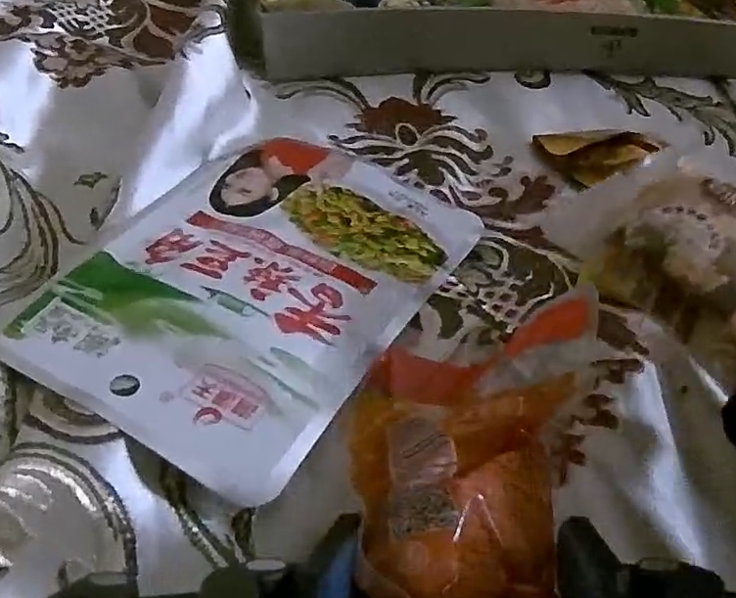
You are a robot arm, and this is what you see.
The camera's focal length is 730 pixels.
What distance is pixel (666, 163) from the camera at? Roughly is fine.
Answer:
20 cm.
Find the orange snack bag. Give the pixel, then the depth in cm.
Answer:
(464, 464), 14 cm
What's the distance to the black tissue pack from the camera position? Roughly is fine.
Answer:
No black tissue pack in this image.
